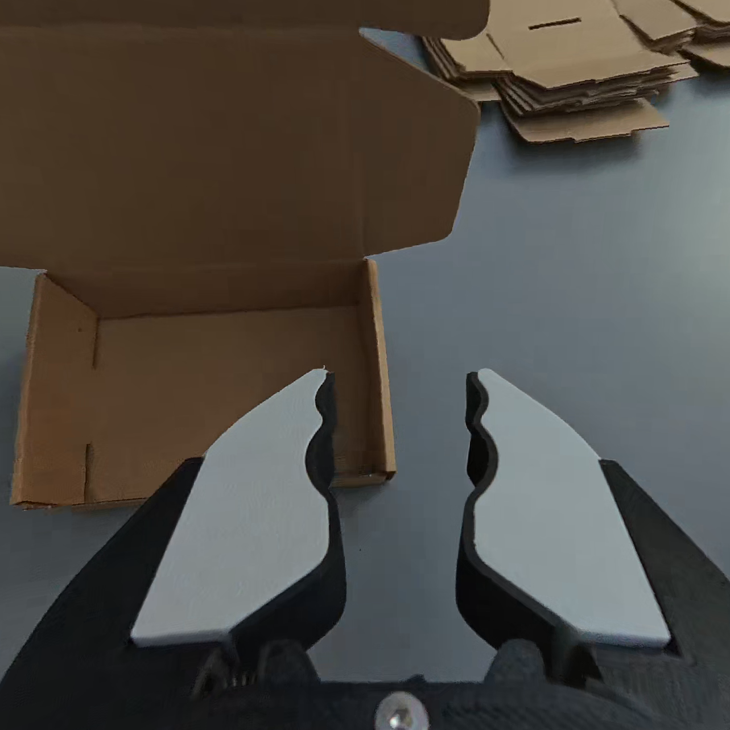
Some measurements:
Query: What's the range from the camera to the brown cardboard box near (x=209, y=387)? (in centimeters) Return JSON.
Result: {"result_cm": 24.8}
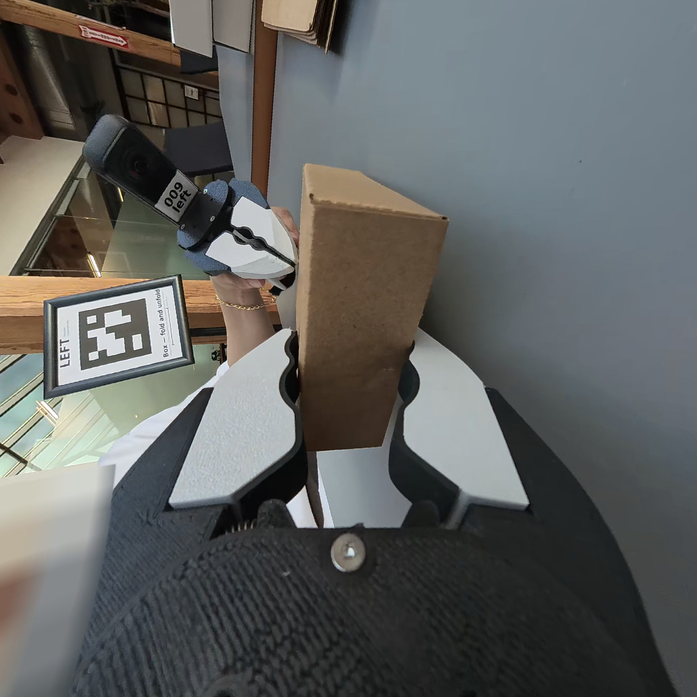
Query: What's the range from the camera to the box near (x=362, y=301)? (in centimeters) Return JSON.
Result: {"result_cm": 9.3}
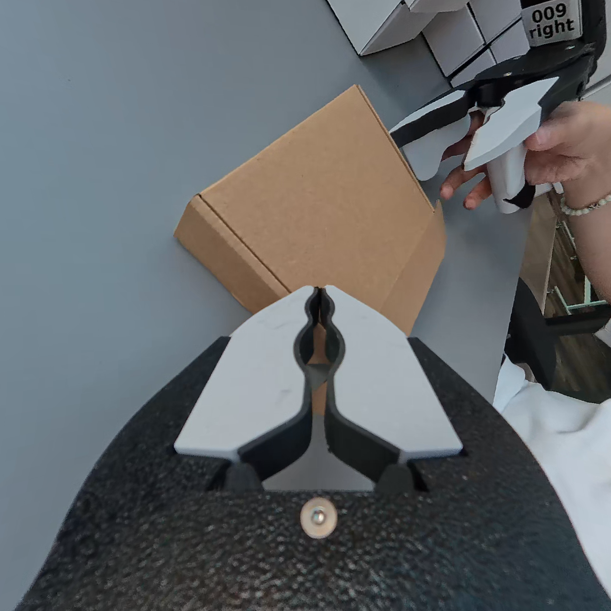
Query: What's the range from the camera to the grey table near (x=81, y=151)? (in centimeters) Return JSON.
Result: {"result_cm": 14.4}
